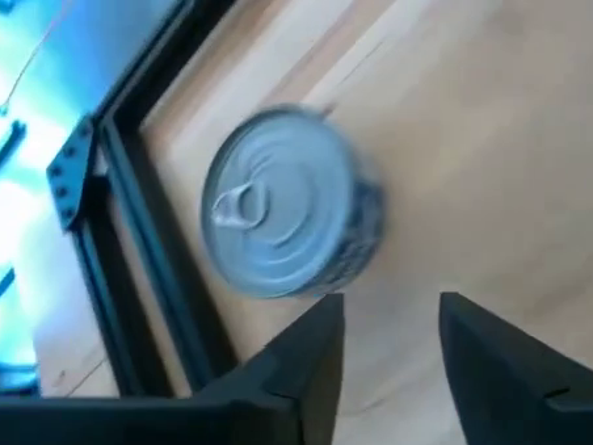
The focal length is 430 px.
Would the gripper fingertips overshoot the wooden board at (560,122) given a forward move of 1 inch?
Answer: No.
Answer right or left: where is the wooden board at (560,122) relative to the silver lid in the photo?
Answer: Right.
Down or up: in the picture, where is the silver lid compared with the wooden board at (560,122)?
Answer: Down.
